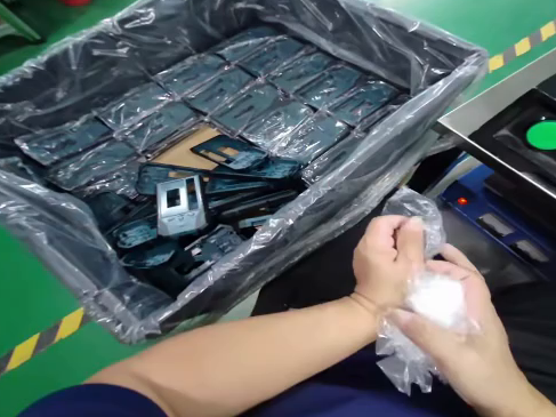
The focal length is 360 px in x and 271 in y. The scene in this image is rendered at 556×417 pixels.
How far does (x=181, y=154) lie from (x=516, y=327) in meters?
0.601

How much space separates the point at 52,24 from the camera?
1.569 meters

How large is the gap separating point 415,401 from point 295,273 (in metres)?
0.235

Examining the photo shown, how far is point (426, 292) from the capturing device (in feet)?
0.932

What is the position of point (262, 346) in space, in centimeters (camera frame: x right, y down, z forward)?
(-1.0, 13.3, 28.4)

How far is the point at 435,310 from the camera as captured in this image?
0.272 meters

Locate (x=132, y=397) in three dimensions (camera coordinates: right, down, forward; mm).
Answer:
(-90, 157, 257)

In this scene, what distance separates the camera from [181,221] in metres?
0.519

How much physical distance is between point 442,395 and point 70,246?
1.386 feet

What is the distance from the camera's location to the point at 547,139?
301 millimetres

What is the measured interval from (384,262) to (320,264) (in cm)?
17.8

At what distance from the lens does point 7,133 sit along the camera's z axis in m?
0.599

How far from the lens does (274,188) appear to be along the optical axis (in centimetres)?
56.0

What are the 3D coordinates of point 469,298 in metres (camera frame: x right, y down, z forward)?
(0.148, 0.091, 0.276)

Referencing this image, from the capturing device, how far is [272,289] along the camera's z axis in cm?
48.7

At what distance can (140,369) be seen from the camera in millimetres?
273
